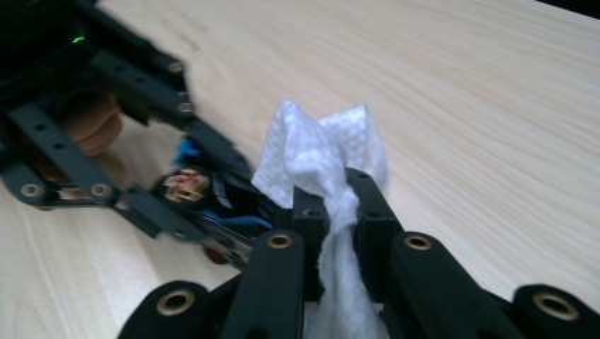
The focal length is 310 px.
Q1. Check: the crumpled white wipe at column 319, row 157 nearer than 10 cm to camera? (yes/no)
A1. yes

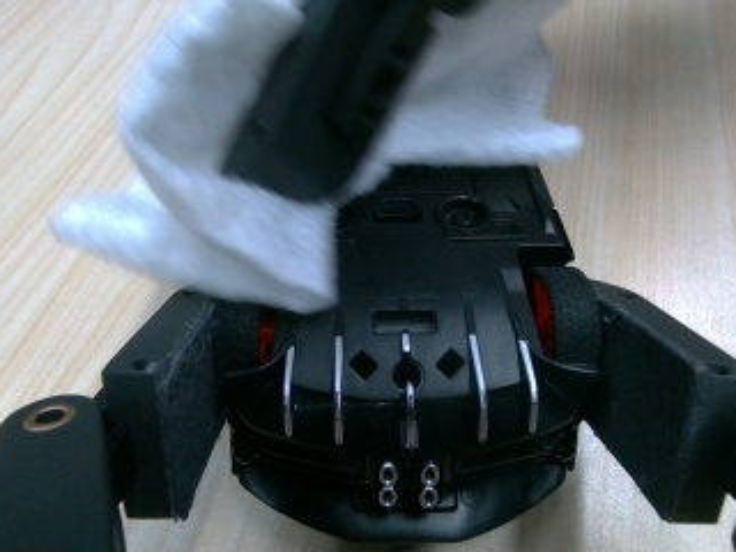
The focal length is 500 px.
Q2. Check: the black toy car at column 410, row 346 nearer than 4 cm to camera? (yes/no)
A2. no

